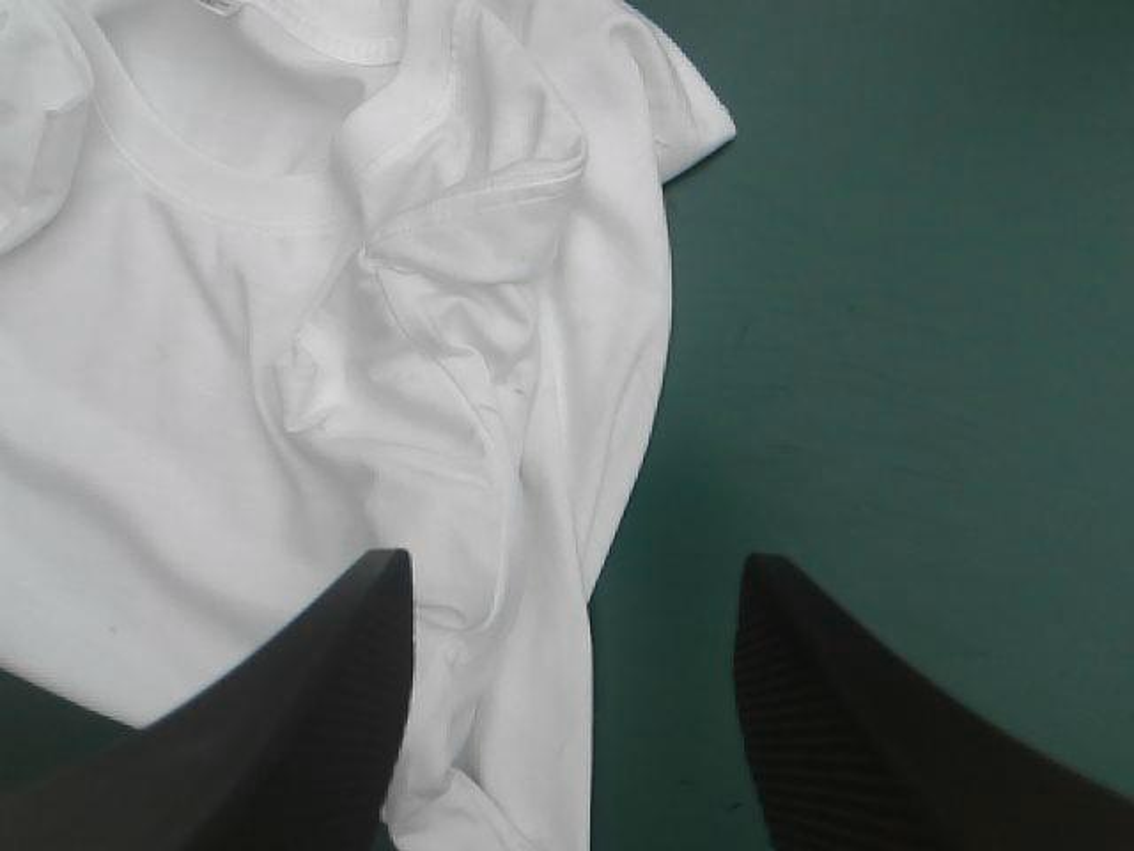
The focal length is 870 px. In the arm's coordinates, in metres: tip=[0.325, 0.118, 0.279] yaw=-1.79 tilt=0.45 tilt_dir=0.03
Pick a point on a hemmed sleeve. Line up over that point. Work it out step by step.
Hemmed sleeve: at (45, 71)
Going straight down, the gripper lands at: (630, 515)
Error right in the picture ≈ -0.233 m
Error up in the picture ≈ 0.168 m
Picture right, in the arm's axes = (cos(yaw), sin(yaw)) = (cos(-1.79), sin(-1.79)) = (-0.217, -0.976)
Picture up, in the arm's axes = (-sin(yaw), cos(yaw)) = (0.976, -0.217)
Move = error right × picture right + error up × picture up = -0.233 × (-0.217, -0.976) + 0.168 × (0.976, -0.217) = (0.215, 0.191) m
New position = tip + move = (0.325, 0.118) + (0.215, 0.191) = (0.540, 0.309) m
Length of the move = √(0.215² + 0.191²) = 0.288 m
Already lined up (within 0.02 m)? 0.288 ≥ 0.02, so no
